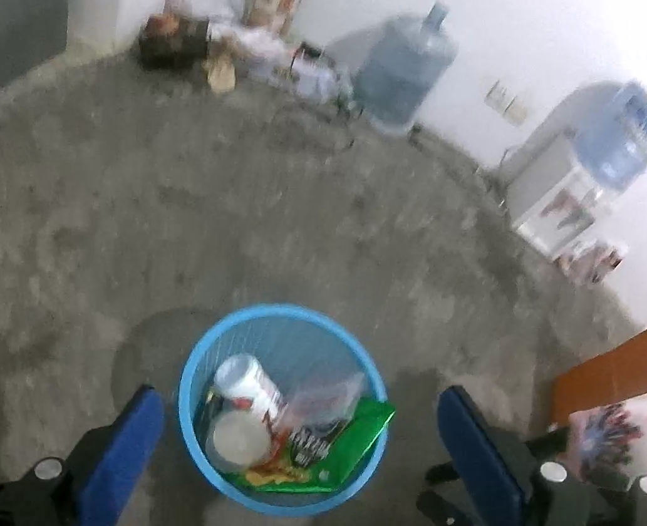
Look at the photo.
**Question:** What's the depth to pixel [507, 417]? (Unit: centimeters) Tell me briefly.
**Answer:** Roughly 82.9 centimeters.

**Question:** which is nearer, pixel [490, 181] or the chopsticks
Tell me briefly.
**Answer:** I can't find the chopsticks in this picture.

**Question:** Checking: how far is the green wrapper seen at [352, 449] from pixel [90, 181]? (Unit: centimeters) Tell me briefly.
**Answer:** It comes to 71.4 centimeters.

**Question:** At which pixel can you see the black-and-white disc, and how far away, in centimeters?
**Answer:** There isn't a black-and-white disc in this view.

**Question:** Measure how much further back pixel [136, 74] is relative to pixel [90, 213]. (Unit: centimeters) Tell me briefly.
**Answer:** 28.1 centimeters, approximately.

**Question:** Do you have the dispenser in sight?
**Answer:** yes

